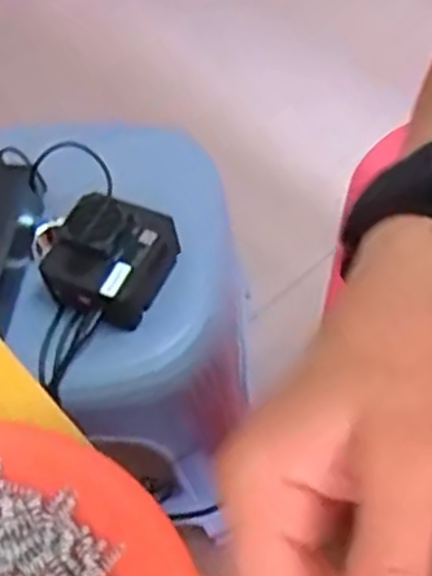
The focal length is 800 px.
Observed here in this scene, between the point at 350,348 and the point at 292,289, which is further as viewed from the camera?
the point at 292,289

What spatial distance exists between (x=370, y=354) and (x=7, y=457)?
0.155 meters

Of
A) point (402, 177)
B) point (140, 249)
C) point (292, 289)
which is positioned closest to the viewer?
point (402, 177)

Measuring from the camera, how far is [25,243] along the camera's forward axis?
644 millimetres

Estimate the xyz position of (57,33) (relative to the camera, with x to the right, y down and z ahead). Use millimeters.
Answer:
(-328, -527, 1639)

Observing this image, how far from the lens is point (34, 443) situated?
1.051 ft

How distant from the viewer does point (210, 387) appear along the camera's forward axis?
2.086 feet

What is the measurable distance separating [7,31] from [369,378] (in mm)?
1491

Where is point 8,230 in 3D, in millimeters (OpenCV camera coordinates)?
(-149, -43, 597)

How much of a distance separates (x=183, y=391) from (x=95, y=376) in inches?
2.69

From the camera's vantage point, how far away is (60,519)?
316 millimetres

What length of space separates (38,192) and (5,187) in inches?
1.14

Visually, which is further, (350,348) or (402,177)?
(402,177)

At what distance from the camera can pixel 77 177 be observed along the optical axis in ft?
2.095

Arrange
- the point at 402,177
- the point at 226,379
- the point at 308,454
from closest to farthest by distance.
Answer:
the point at 308,454 < the point at 402,177 < the point at 226,379

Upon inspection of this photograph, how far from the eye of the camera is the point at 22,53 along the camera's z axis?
1.602 meters

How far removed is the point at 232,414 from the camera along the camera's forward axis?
0.642 meters

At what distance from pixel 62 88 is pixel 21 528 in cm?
150.1

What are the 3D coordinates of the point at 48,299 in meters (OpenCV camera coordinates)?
(-0.123, 0.006, 0.615)

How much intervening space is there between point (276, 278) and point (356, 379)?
0.749 metres

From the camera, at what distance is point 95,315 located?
579 millimetres

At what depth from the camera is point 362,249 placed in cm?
27.5

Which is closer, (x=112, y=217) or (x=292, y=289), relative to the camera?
(x=112, y=217)
